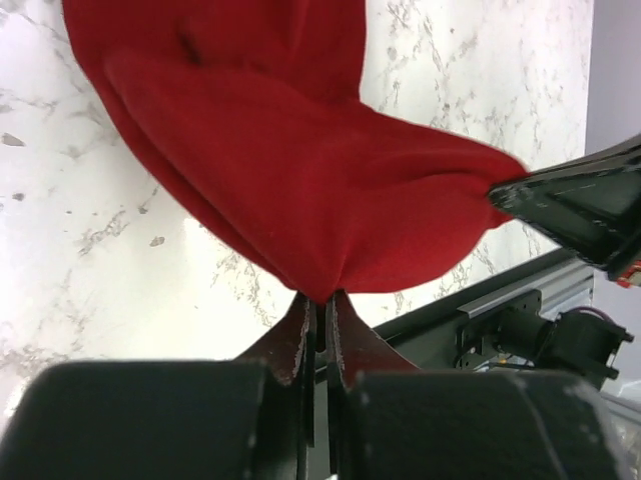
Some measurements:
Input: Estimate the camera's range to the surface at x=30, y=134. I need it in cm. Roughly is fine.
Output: Depth: 24 centimeters.
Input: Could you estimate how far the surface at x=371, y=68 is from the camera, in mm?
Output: Roughly 376 millimeters.
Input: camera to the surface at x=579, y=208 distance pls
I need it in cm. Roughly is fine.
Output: The camera is 23 centimeters from the surface at x=579, y=208.
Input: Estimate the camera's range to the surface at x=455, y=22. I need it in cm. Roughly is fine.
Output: It's about 43 centimeters away.
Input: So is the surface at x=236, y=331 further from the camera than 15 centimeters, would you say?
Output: yep
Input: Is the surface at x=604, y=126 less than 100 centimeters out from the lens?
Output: yep
